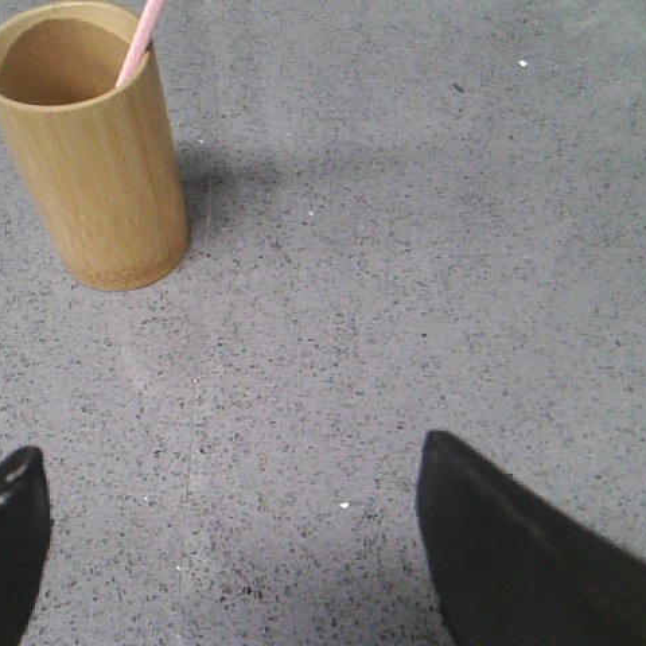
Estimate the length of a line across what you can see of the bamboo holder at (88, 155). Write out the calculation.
True size ≈ 7.4 cm
Edges: (23, 177), (166, 110)
Apparent size = sqrt((166 - 23)^2 + (177 - 110)^2) = 158 px
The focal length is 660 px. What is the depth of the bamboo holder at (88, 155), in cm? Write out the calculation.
Distance = focal length * true size / apparent size = 660 * 7.4 / 158 = 30.9 cm
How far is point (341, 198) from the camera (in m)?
0.411
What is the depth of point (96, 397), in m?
0.343
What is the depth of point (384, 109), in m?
0.456
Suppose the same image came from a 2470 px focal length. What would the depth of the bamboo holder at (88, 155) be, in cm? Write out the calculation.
Distance = focal length * true size / apparent size = 2470 * 7.4 / 158 = 115.7 cm
